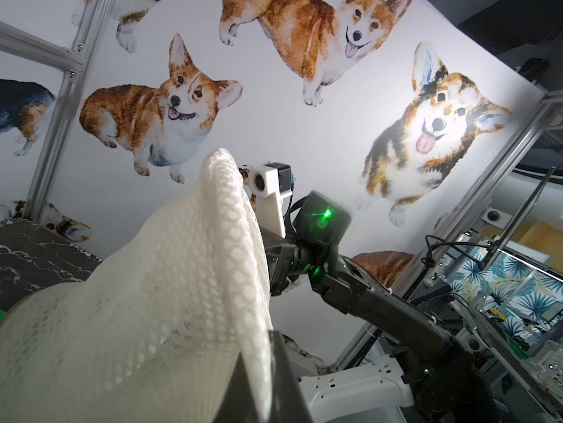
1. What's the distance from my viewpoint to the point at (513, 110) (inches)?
24.6in, roughly.
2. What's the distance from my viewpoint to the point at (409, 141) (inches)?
25.6in, roughly.
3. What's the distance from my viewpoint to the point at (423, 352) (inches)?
17.5in, roughly.
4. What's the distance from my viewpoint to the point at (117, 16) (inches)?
21.9in, roughly.
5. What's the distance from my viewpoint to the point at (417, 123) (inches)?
25.2in, roughly.
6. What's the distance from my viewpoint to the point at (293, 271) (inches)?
14.5in, roughly.
